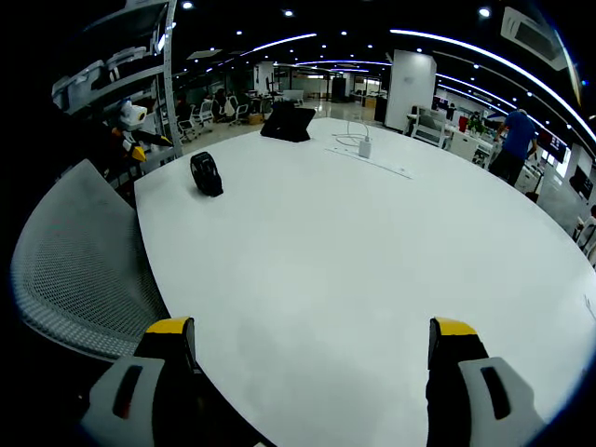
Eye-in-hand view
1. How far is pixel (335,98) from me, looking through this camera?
~549.0 cm.
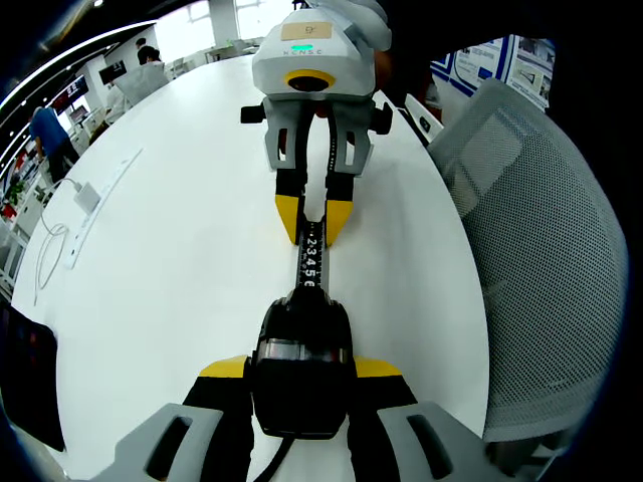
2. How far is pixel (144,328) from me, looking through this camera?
~15.7 cm.
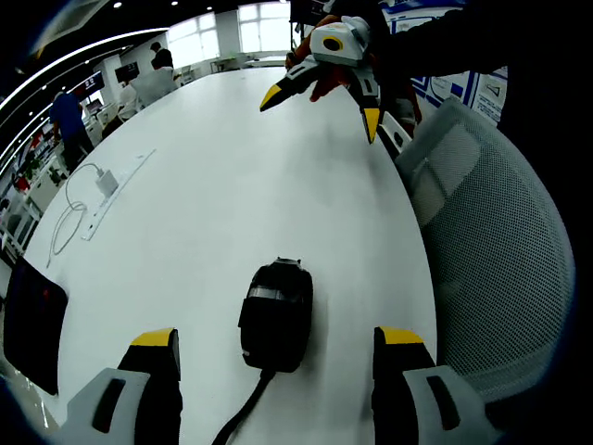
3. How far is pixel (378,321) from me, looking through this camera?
~17.9 cm.
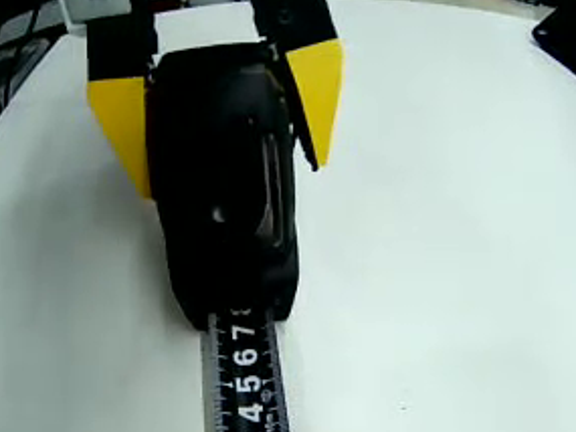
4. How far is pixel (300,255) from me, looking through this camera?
~18.1 cm.
